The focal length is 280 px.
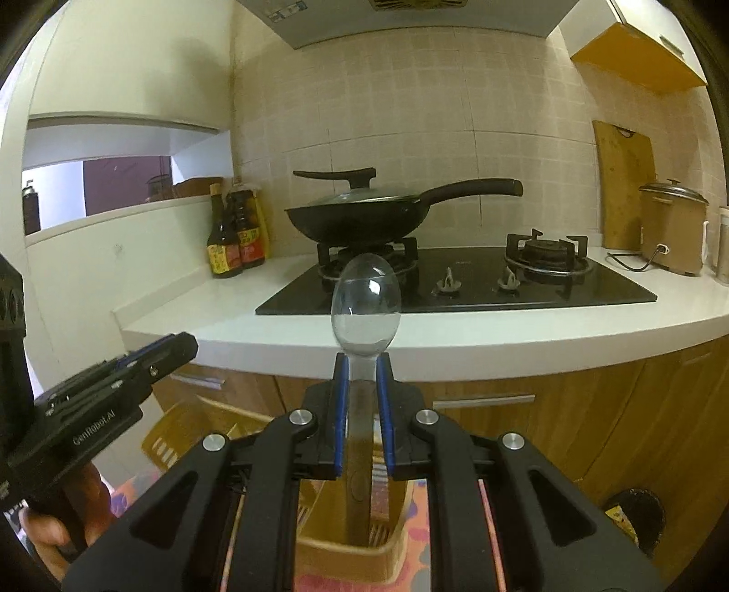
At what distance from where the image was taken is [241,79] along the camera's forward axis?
742 mm

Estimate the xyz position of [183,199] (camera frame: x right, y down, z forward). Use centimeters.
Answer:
(-50.9, -27.7, 64.3)

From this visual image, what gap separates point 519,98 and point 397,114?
1.348ft

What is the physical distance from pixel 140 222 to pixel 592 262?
3.593ft

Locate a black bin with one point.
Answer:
[633,515]

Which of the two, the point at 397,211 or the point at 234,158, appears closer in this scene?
the point at 397,211

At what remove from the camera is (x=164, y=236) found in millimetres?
584

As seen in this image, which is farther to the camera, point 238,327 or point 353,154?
point 353,154

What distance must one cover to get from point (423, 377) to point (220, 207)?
0.71 metres

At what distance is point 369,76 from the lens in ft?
2.26

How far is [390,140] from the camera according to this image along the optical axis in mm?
761

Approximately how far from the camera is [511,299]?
1.230 feet

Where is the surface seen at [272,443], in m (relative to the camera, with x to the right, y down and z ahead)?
(-0.023, 0.038, 0.062)

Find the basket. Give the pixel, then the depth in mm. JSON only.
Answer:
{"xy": [172, 432], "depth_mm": 166}

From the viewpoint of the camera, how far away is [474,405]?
332 mm

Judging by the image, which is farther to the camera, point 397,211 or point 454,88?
point 454,88

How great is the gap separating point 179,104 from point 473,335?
94.5cm

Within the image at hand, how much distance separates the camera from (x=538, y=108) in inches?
24.14

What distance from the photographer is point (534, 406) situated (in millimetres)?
324
